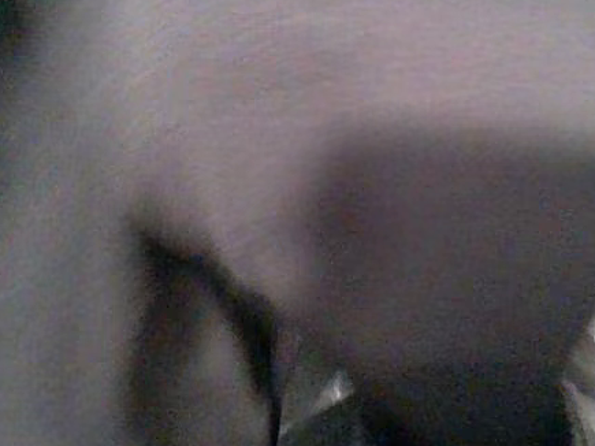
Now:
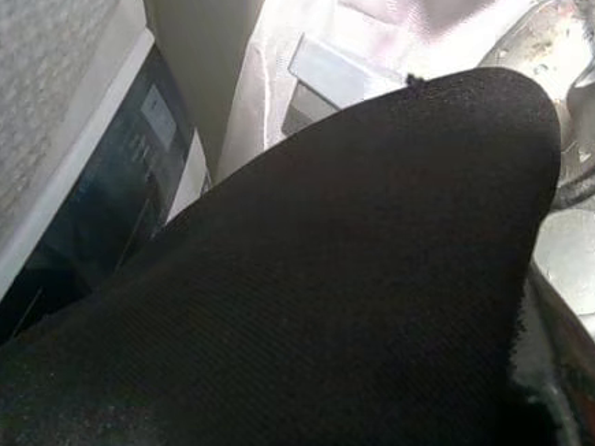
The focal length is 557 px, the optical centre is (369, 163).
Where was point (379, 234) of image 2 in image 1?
moved
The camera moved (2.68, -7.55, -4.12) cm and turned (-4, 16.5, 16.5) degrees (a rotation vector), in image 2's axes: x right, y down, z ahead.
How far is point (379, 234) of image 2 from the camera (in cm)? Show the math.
In image 1: it moved, so can't triangulate
Estimated depth ≈ 6.2 cm
